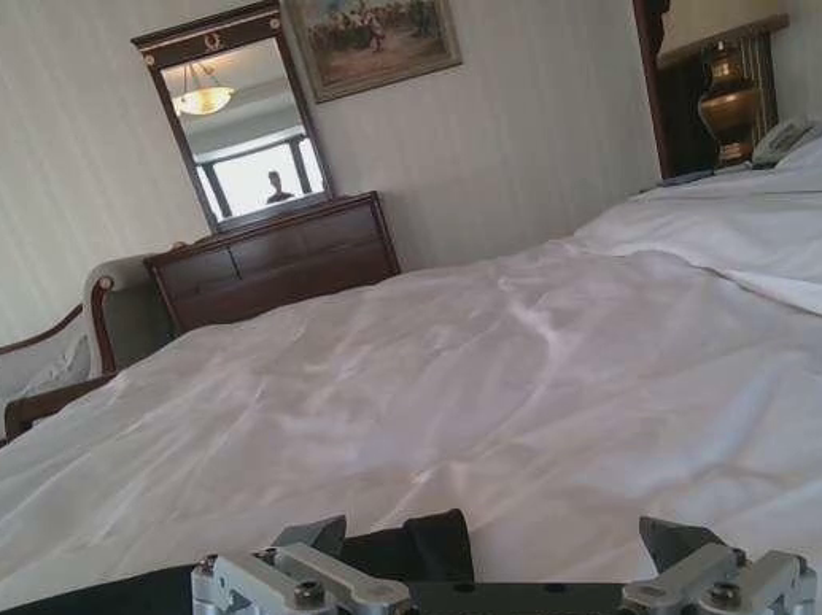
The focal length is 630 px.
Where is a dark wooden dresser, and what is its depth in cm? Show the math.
Position in the image: (333, 247)
Edge pixels: (163, 297), (386, 232)
Size in pixels = sqrt((386 - 163)^2 + (297 - 232)^2) = 232 px
Actual size ≈ 111.6 cm
Distance = focal length * actual size / size in pixels = 630 * 111.6 / 232 = 303.1 cm
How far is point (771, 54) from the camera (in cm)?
226.1
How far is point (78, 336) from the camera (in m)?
2.849
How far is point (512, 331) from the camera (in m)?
0.810
